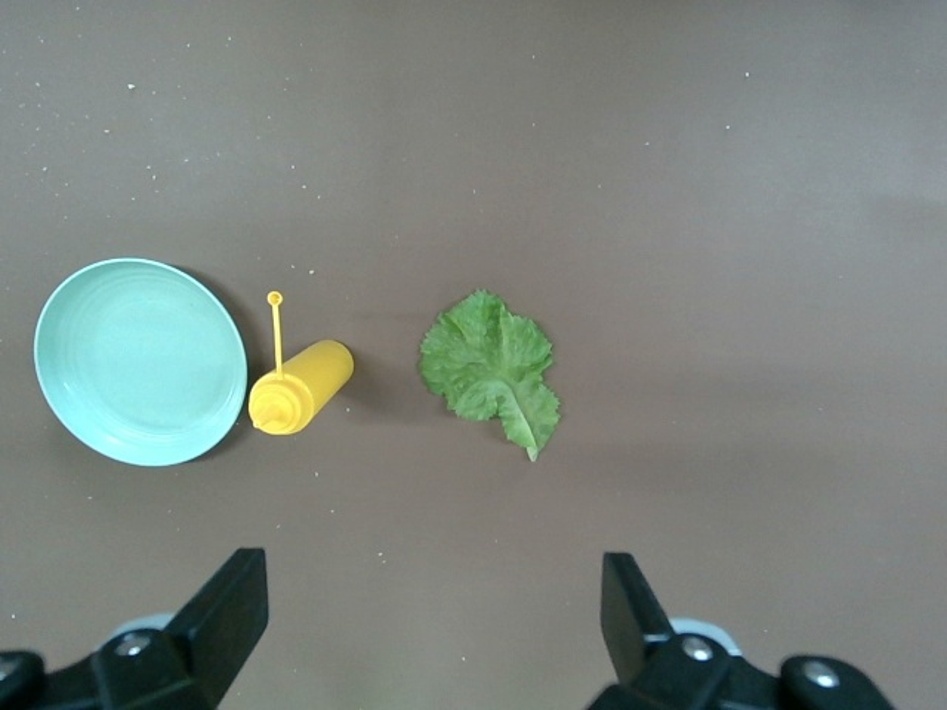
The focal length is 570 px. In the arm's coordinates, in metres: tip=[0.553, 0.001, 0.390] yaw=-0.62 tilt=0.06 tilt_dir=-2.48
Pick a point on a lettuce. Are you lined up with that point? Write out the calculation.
Lettuce: pixel (484, 355)
Going straight down, the gripper lands at: (468, 351)
Offset right in the picture ≈ 0.016 m
Offset up in the picture ≈ -0.003 m
Picture right, in the arm's axes = (cos(yaw), sin(yaw)) = (cos(-0.62), sin(-0.62)) = (0.814, -0.581)
Picture up, in the arm's axes = (-sin(yaw), cos(yaw)) = (0.581, 0.814)
Move = offset right × picture right + offset up × picture up = 0.016 × (0.814, -0.581) + (-0.003) × (0.581, 0.814) = (0.011, -0.012) m
Goal = tip + move = (0.553, 0.001) + (0.011, -0.012) = (0.564, -0.011) m
Length of the move = √(0.011² + (-0.012)²) = 0.016 m
Lined up (within 0.02 m)? 0.016 < 0.02, so yes
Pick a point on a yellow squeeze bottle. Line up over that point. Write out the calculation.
Yellow squeeze bottle: pixel (290, 392)
Going straight down, the gripper lands at: (468, 351)
Offset right in the picture ≈ -0.124 m
Offset up in the picture ≈ -0.006 m
Picture right, in the arm's axes = (cos(yaw), sin(yaw)) = (cos(-0.62), sin(-0.62)) = (0.814, -0.581)
Picture up, in the arm's axes = (-sin(yaw), cos(yaw)) = (0.581, 0.814)
Move = offset right × picture right + offset up × picture up = -0.124 × (0.814, -0.581) + (-0.006) × (0.581, 0.814) = (-0.104, 0.067) m
Goal = tip + move = (0.553, 0.001) + (-0.104, 0.067) = (0.449, 0.068) m
Length of the move = √((-0.104)² + 0.067²) = 0.124 m
Already lined up (within 0.02 m)? 0.124 ≥ 0.02, so no
